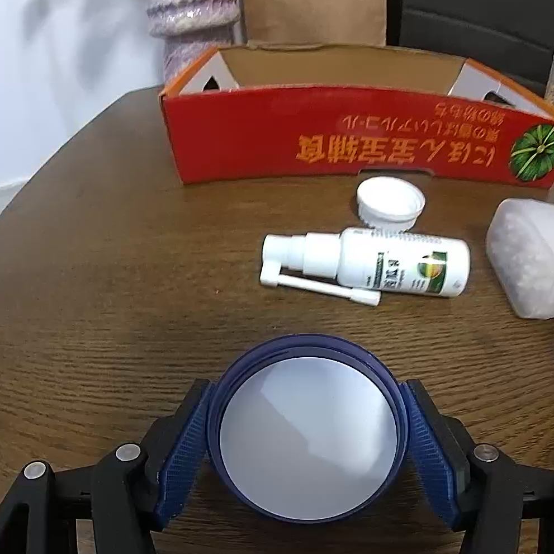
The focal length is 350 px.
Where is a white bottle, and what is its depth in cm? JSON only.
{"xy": [384, 261], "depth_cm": 14.7}
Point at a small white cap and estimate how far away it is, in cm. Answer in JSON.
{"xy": [391, 203], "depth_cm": 19.1}
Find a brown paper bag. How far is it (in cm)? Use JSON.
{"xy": [341, 4], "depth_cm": 34.3}
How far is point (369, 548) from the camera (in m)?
0.09
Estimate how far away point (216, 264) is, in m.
0.18
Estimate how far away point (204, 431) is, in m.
0.10
